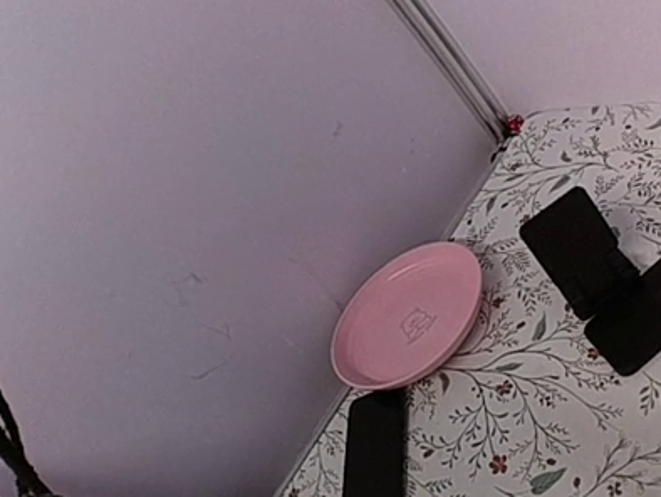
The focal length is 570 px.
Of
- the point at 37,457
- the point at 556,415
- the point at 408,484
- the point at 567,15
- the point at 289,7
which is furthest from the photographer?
the point at 289,7

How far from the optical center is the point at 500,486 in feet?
1.396

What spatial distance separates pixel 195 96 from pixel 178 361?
290mm

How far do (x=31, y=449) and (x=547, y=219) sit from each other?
0.563 meters

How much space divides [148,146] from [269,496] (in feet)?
1.468

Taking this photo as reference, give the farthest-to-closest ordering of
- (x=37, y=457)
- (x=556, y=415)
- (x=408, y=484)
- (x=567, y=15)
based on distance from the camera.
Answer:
1. (x=567, y=15)
2. (x=37, y=457)
3. (x=408, y=484)
4. (x=556, y=415)

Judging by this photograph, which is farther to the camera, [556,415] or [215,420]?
[215,420]

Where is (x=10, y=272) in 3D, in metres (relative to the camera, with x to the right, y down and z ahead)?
(-0.324, 0.020, 0.517)

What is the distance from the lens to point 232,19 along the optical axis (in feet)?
2.002

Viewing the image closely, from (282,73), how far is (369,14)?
0.151 m

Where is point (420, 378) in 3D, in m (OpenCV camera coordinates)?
(0.087, 0.127, 0.544)

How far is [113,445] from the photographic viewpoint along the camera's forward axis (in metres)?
0.581

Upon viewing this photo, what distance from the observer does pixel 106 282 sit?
570mm

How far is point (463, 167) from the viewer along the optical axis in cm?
79.8

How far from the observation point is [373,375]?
0.610 m

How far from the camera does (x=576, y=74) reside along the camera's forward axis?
0.645 meters

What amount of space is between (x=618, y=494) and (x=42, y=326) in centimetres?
54.8

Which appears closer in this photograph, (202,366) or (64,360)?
(64,360)

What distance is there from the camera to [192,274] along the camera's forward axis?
61.9 cm

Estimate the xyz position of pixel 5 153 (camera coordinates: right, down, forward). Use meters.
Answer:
(-0.325, -0.097, 0.506)

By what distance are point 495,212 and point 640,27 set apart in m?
0.278

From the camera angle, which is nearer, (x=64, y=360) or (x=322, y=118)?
(x=64, y=360)

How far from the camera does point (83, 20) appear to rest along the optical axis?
0.529 metres
